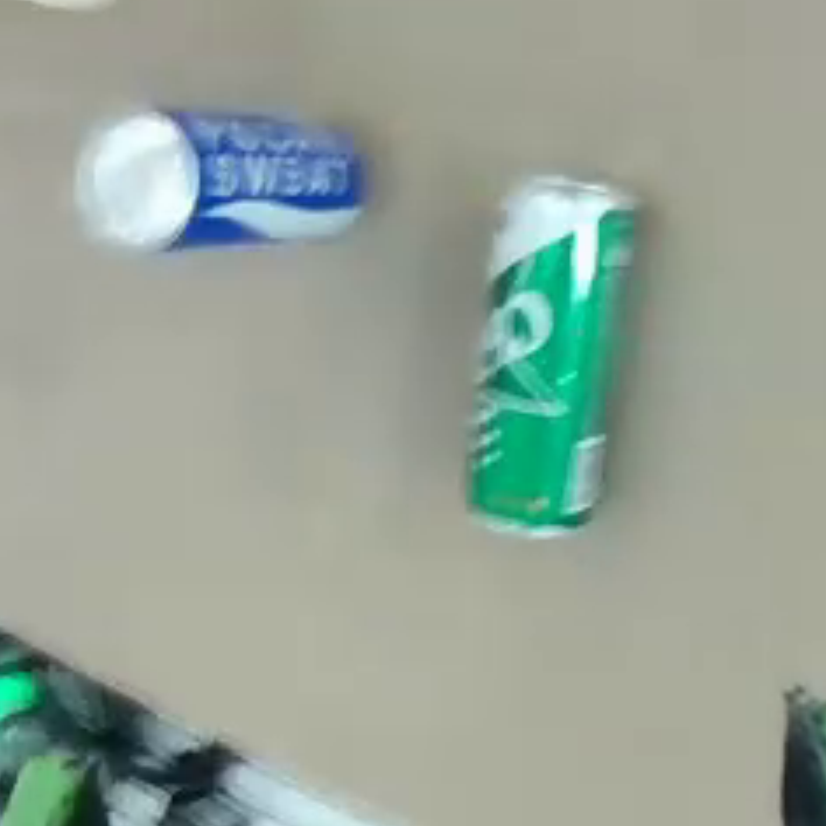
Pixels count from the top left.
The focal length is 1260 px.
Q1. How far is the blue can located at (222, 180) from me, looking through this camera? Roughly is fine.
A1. Roughly 17 inches.

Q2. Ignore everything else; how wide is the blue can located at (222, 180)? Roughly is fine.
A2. Roughly 2 inches.

